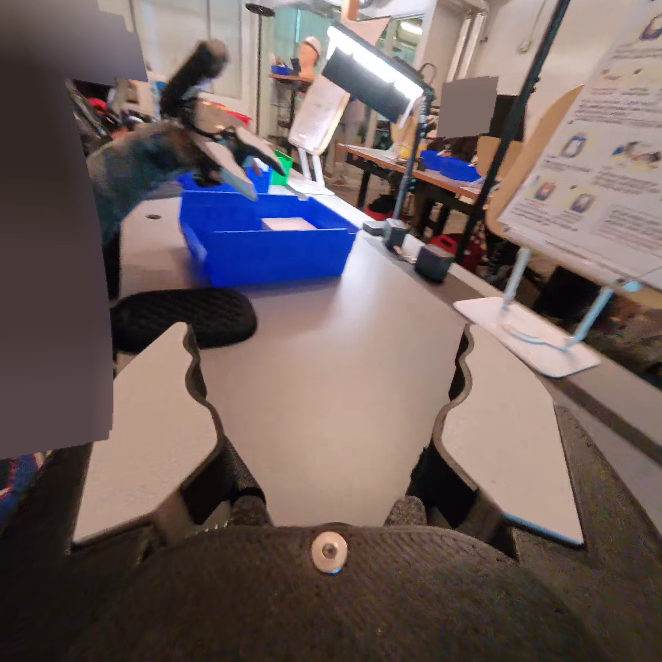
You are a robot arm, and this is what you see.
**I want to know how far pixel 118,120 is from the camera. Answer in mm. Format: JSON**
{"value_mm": 1053}

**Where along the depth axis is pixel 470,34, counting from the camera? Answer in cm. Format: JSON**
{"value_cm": 477}

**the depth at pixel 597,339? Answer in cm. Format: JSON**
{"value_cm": 214}

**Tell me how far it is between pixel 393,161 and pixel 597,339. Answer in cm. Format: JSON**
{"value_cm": 204}

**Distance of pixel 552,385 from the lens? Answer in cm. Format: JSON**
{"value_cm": 47}

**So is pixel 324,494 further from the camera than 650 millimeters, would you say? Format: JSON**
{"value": false}

